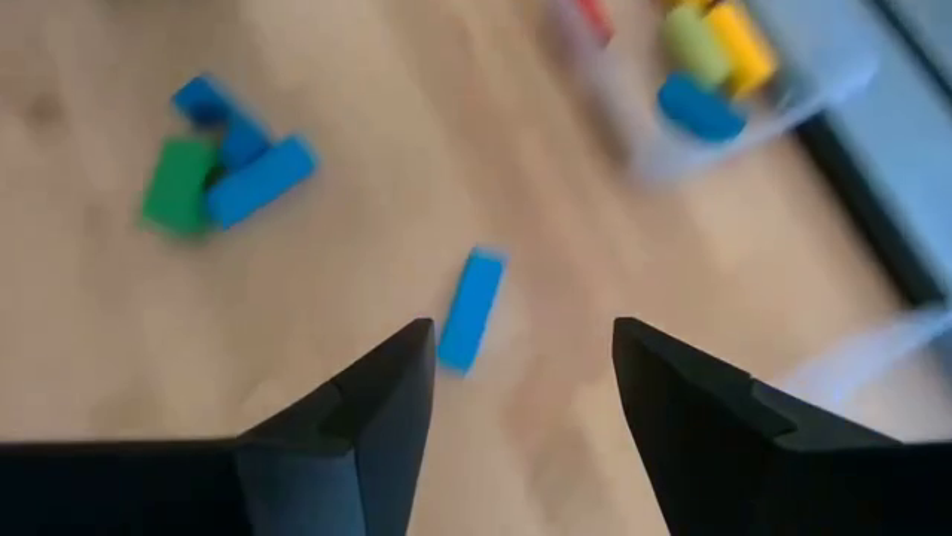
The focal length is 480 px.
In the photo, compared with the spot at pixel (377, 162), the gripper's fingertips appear lower.
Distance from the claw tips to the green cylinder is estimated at 311 millimetres.
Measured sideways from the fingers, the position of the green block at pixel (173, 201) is 200 millimetres to the left.
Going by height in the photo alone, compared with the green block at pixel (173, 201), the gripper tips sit lower.
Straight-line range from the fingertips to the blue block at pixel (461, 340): 195 millimetres.
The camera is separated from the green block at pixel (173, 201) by 299 millimetres.
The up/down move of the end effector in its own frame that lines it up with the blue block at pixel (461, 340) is 93 millimetres down.
